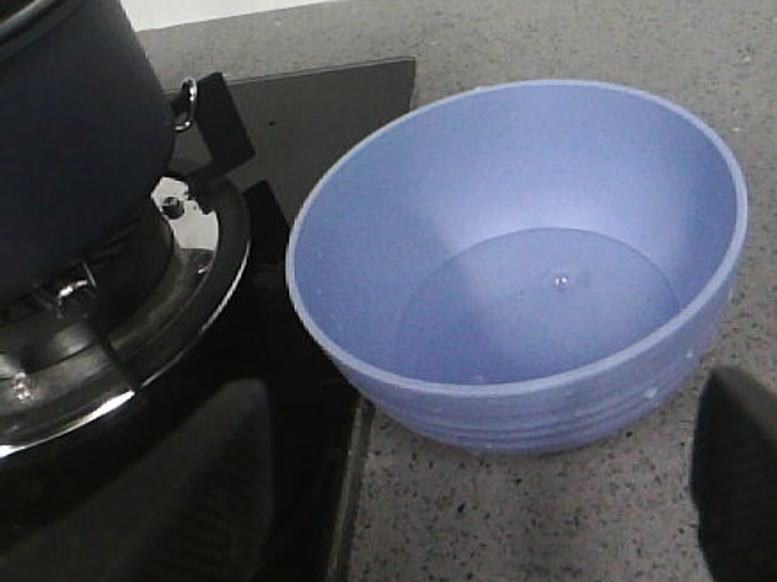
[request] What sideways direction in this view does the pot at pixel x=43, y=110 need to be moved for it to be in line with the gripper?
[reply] Right.
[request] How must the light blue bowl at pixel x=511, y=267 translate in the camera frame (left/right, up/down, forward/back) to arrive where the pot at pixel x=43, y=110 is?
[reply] Left 152 mm, up 55 mm and back 68 mm.
